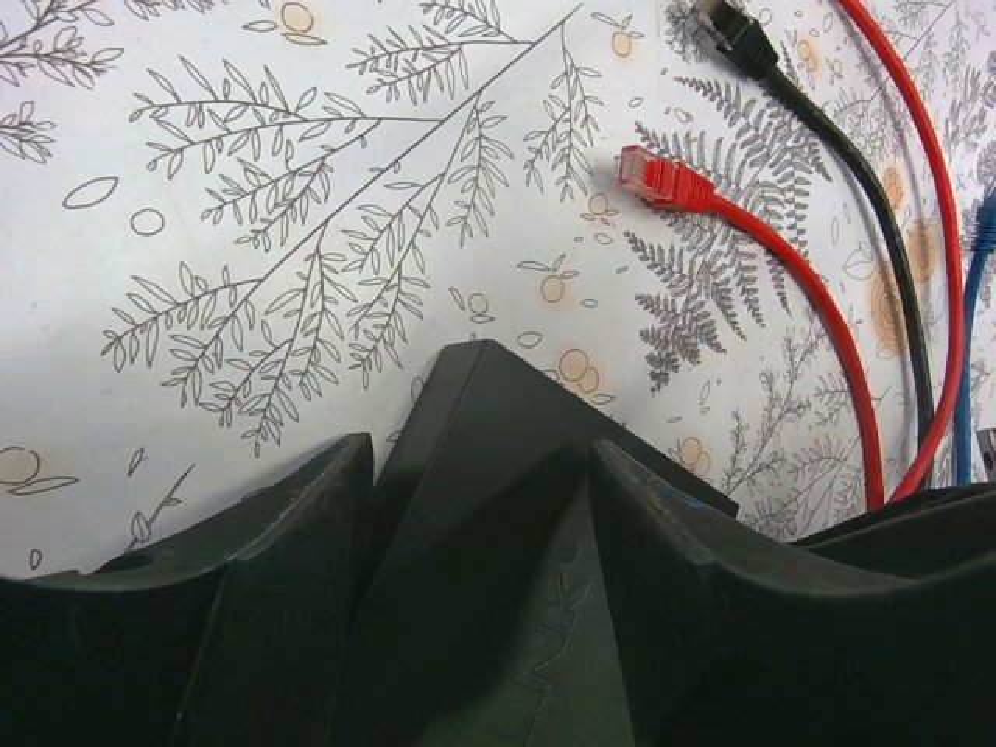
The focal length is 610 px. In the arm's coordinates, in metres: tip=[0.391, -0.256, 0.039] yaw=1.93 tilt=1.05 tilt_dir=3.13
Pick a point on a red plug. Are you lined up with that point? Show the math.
Red plug: at (665, 182)
Going straight down, the gripper lands at: (480, 452)
Error right in the picture ≈ 0.074 m
Error up in the picture ≈ 0.086 m
Picture right, in the arm's axes = (cos(yaw), sin(yaw)) = (cos(1.93), sin(1.93)) = (-0.352, 0.936)
Picture up, in the arm's axes = (-sin(yaw), cos(yaw)) = (-0.936, -0.352)
Move = error right · picture right + error up · picture up = 0.074 · (-0.352, 0.936) + 0.086 · (-0.936, -0.352) = (-0.107, 0.039) m
New position = tip + move = (0.391, -0.256) + (-0.107, 0.039) = (0.284, -0.217) m
Length of the move = √((-0.107)² + 0.039²) = 0.114 m
Lined up (within 0.02 m)? 0.114 ≥ 0.02, so no
